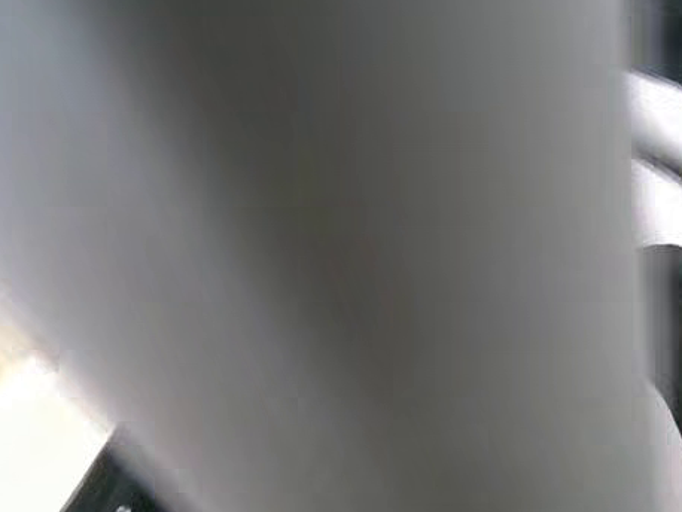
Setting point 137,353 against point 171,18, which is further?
point 137,353

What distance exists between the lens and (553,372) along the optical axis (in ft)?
0.197

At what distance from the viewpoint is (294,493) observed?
8.2cm

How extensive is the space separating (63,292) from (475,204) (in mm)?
48

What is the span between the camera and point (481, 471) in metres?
0.077

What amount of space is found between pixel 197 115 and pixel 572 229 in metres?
0.035

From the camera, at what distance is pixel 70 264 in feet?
0.233

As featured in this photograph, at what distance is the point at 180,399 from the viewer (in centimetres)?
7.3

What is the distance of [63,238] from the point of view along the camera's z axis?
0.069 meters

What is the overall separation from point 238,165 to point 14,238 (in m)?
0.029

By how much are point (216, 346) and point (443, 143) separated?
0.109ft

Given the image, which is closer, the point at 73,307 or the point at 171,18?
the point at 171,18

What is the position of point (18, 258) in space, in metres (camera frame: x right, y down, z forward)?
(-0.034, 0.000, 0.068)

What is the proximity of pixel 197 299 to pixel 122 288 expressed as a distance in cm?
1.0

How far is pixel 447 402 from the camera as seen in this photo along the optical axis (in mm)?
71

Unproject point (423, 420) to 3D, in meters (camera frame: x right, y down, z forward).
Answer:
(0.010, 0.020, 0.073)

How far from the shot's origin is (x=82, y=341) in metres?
0.068

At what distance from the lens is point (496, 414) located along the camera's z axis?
7.0 centimetres

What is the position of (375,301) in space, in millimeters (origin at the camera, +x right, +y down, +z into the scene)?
(4, 4, 59)
